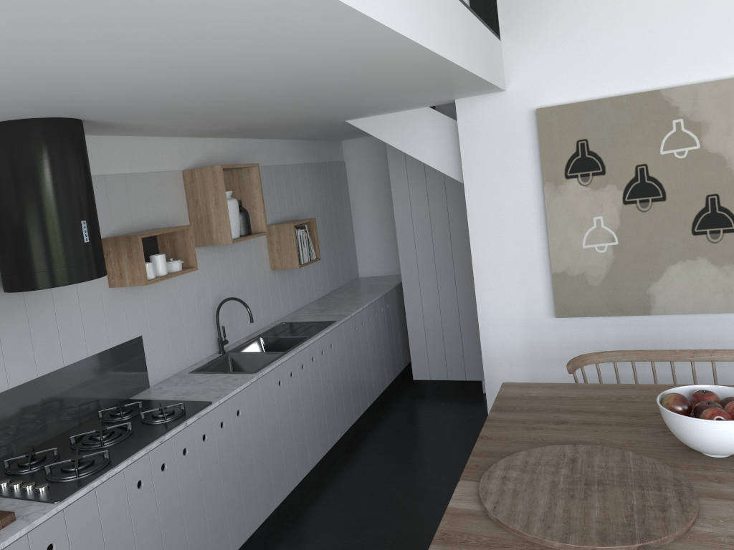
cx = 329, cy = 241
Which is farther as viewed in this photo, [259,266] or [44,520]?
[259,266]

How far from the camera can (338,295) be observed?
18.4ft

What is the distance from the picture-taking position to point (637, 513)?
1698mm

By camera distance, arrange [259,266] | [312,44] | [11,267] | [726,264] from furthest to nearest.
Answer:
1. [259,266]
2. [726,264]
3. [11,267]
4. [312,44]

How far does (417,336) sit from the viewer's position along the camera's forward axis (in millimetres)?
5411

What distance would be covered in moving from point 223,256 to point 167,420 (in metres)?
1.55

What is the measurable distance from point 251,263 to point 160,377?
124 centimetres

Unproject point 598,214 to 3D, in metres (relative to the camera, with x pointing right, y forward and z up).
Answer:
(1.50, 3.54, 0.15)

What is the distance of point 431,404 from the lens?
514 centimetres

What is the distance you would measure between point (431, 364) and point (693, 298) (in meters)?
2.38

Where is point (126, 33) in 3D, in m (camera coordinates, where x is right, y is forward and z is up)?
(-0.47, 1.45, 0.48)

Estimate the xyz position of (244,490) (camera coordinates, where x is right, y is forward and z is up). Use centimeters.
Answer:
(-44, 329, -129)

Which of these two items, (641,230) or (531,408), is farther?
(641,230)

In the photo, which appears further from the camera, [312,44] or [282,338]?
[282,338]

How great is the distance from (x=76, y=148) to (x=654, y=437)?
2452mm

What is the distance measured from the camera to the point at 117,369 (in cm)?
331

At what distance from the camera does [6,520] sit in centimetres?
212

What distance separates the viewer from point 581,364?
2.92 meters

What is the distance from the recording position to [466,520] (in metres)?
1.80

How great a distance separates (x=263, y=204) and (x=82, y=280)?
179 cm

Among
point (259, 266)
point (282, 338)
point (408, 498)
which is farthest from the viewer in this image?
point (259, 266)

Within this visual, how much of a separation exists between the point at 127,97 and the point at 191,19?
98cm

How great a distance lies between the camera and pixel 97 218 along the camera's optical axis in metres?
2.74
